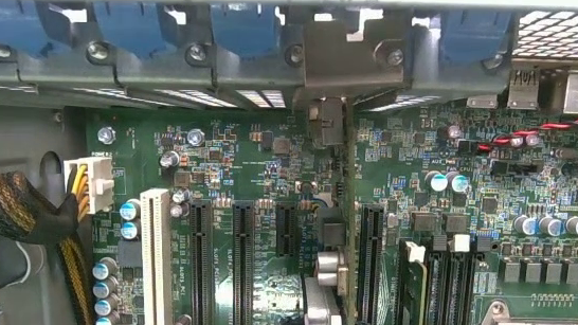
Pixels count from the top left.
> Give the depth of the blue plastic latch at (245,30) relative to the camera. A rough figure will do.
Looking through the camera, the blue plastic latch at (245,30) is about 74 mm away.
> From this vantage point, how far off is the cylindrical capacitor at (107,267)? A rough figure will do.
Looking through the camera, the cylindrical capacitor at (107,267) is about 199 mm away.
